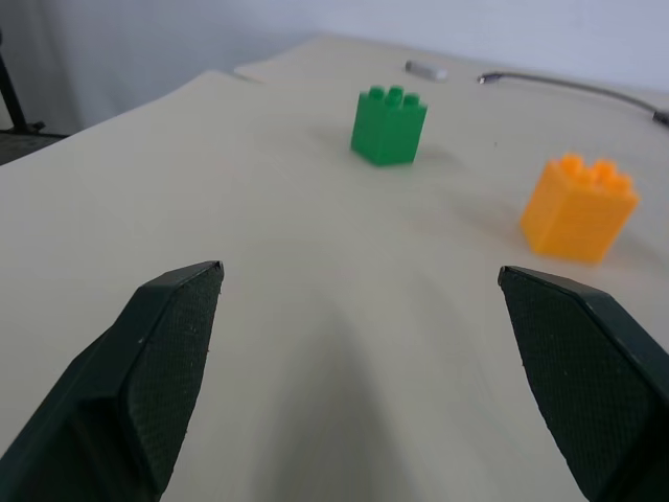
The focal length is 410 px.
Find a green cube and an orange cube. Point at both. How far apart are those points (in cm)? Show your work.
Green cube: pixel (388, 127), depth ~ 26.8 cm
Orange cube: pixel (579, 206), depth ~ 20.1 cm
Offset in the image plane ~ 10.4 cm
Depth offset = 26.8 - 20.1 = 6.7 cm
Straight-line distance = sqrt(offset in the image plane**2 + depth offset**2) = sqrt(10.4**2 + 6.7**2) = 12.4 cm
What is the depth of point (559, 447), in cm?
7.5
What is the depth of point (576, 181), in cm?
20.0
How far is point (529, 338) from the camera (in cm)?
8.8
